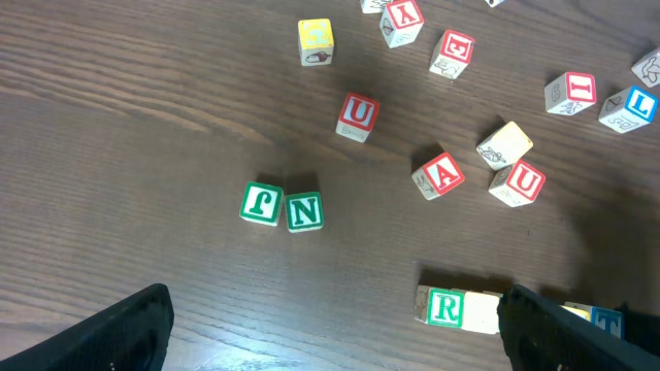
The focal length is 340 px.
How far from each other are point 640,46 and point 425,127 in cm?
27.8

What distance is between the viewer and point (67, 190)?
29.0cm

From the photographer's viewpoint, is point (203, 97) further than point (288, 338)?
Yes

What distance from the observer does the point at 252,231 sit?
0.297 m

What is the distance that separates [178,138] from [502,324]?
11.73 inches

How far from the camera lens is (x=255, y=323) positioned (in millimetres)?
282

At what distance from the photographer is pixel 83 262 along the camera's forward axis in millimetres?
280

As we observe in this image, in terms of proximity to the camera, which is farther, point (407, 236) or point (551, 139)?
point (551, 139)

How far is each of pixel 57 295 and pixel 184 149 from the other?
0.157m

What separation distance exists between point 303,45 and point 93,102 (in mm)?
202

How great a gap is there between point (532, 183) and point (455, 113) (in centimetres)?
9.8

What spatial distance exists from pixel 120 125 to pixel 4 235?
0.423ft

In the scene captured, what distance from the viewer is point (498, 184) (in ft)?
1.011

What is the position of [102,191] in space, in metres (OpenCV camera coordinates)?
(-0.202, 0.005, 0.292)

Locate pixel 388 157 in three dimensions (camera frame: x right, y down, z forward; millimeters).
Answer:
(54, -28, 322)

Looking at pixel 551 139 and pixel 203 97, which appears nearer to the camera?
pixel 203 97

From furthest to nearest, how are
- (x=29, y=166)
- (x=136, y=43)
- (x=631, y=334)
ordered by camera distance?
(x=136, y=43) → (x=29, y=166) → (x=631, y=334)

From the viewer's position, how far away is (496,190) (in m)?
0.312

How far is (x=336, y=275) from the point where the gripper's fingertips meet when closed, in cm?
20.6

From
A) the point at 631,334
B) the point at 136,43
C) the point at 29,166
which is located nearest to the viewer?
the point at 631,334

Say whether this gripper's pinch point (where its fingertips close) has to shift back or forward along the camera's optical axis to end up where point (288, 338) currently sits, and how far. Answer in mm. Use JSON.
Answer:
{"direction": "forward", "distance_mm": 187}

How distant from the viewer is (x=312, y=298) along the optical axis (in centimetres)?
29.0

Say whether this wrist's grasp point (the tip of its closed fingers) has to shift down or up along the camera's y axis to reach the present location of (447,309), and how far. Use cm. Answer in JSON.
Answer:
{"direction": "down", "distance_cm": 6.6}

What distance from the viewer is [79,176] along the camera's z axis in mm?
293

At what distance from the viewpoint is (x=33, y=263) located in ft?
0.906

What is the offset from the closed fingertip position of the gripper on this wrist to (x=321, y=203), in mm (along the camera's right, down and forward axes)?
(-9, -18, 211)

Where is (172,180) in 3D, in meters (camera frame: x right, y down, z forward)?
(-0.143, -0.005, 0.300)
